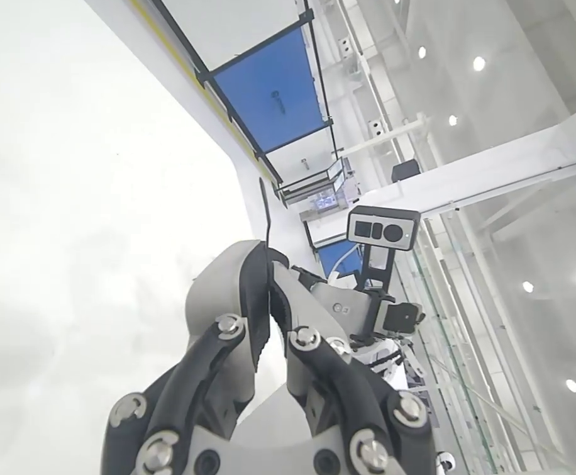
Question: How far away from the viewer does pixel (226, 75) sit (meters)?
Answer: The depth is 2.555 m.

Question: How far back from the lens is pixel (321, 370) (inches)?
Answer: About 3.1 in.

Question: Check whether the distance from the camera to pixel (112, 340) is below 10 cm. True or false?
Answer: false

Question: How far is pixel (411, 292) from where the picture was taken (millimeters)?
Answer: Roughly 6241 mm.

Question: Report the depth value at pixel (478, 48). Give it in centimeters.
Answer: The depth is 464.6 cm.

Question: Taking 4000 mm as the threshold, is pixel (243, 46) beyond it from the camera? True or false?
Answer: false

